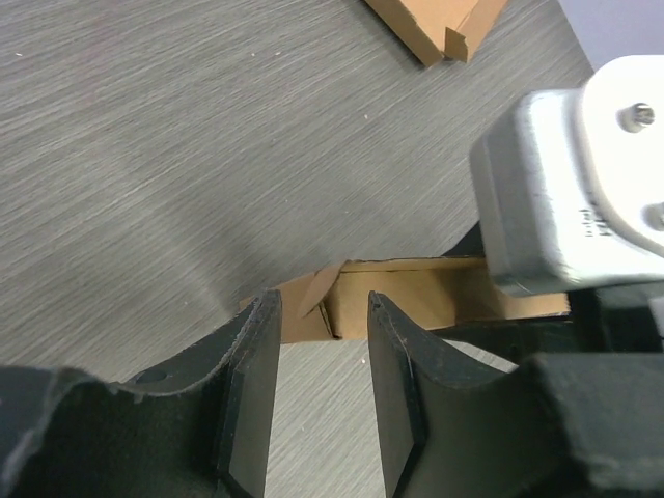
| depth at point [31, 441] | 30 mm |
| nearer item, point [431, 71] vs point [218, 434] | Point [218, 434] |
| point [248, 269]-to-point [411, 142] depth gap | 85 mm |
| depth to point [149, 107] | 281 mm |
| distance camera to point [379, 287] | 184 mm |
